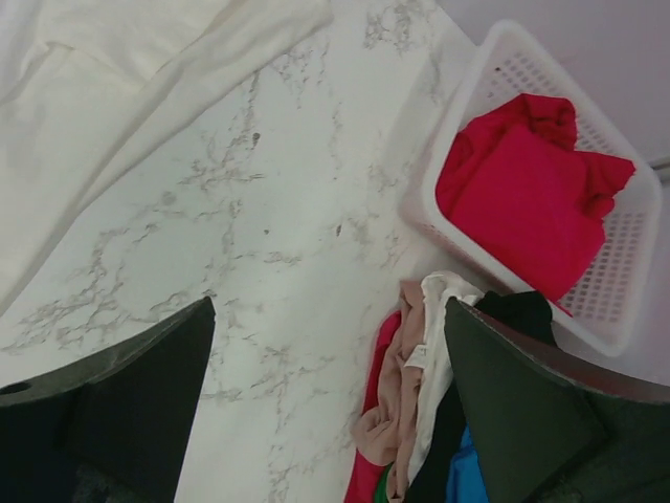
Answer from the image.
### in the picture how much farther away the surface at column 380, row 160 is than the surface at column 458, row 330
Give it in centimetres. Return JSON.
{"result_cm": 34.2}

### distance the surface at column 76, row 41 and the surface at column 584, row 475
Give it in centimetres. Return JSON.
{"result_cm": 44.8}

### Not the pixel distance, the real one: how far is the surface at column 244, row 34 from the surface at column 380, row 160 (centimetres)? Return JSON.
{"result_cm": 19.8}

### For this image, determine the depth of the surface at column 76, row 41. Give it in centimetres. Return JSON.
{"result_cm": 35.3}

